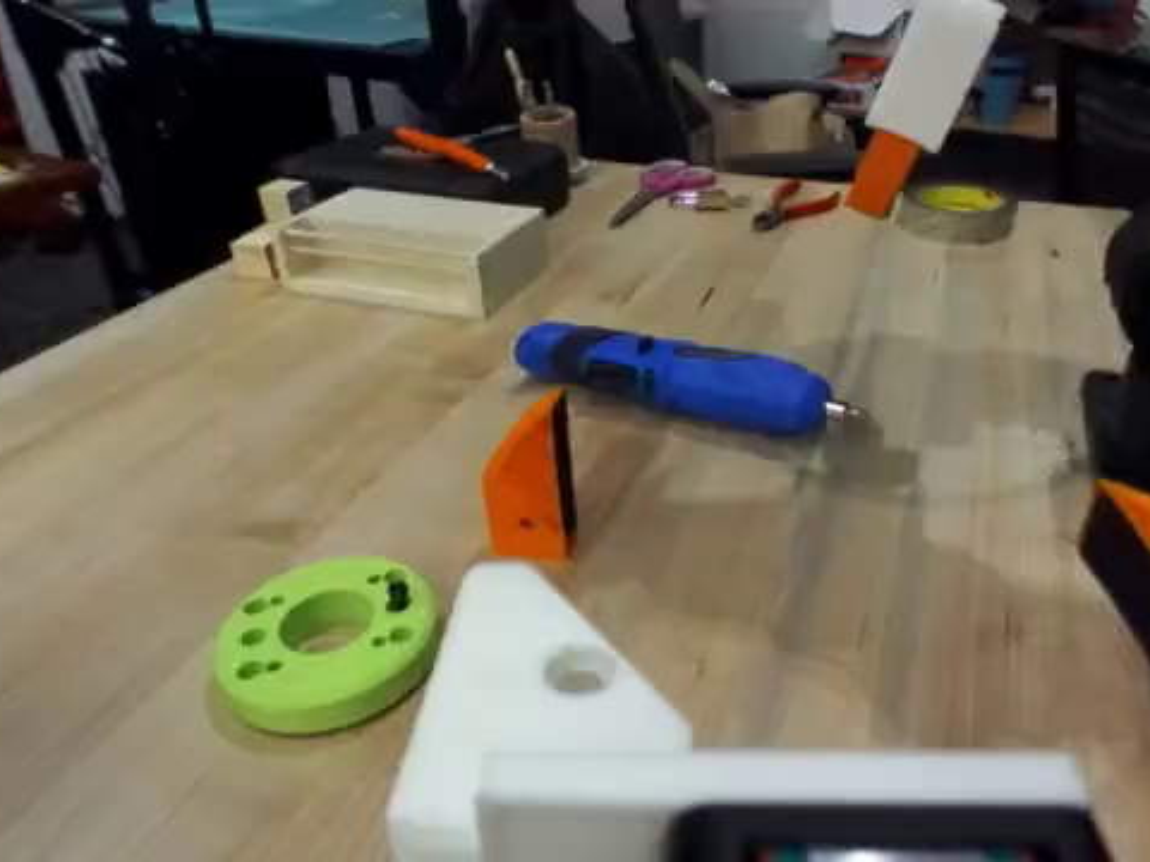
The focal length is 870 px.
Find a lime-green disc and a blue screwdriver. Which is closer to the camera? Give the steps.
Lime-green disc: at (327, 635), depth ~ 38.2 cm
Blue screwdriver: at (727, 386), depth ~ 50.5 cm
Comparison: 38.2 < 50.5
Closer: lime-green disc
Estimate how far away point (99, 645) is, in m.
0.381
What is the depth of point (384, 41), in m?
1.687
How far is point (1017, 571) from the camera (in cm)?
42.3
